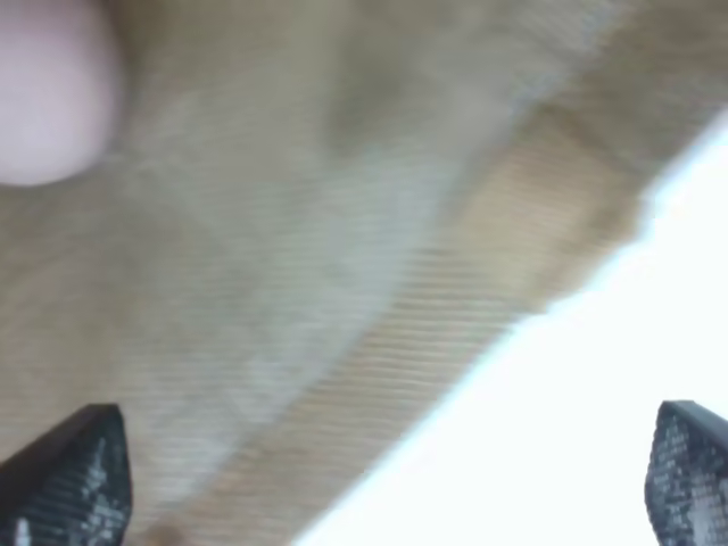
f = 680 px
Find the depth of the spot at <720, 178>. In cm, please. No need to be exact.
roughly 25 centimetres
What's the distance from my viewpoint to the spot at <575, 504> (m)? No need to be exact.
roughly 0.26 metres
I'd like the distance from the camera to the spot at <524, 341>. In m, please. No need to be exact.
roughly 0.26 metres
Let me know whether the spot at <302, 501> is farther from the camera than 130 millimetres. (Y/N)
Y
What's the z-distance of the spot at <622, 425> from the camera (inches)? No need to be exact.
roughly 10 inches
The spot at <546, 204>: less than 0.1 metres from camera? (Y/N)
N
